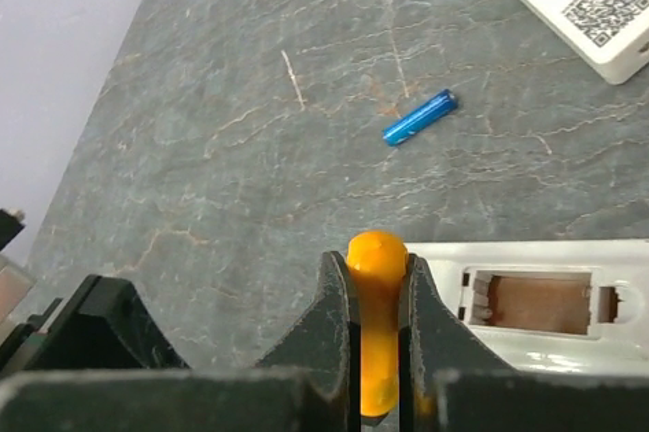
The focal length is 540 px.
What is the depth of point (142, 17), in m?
0.614
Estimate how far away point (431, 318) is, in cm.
10.4
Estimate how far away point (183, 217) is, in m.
0.410
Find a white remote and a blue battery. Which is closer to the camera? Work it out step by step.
White remote: pixel (604, 8), depth ≈ 21.2 cm
Blue battery: pixel (442, 102), depth ≈ 26.7 cm
Compare the depths: 21.2 < 26.7
Closer to the camera: white remote
